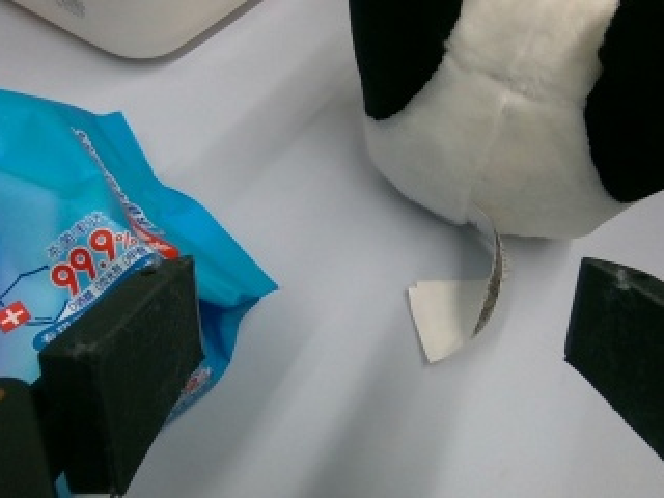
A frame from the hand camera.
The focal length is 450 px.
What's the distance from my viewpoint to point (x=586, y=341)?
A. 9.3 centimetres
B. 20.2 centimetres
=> A. 9.3 centimetres
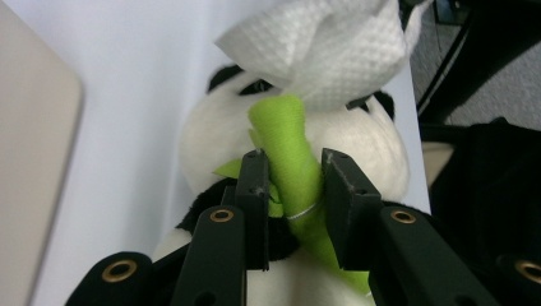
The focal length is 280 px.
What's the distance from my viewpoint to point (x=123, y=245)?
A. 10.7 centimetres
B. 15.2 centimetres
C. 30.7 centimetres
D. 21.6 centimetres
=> D. 21.6 centimetres
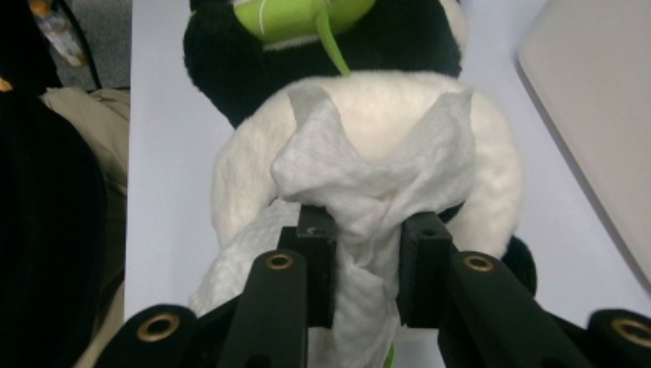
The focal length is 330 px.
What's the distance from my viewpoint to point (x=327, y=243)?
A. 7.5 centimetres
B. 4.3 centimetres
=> A. 7.5 centimetres
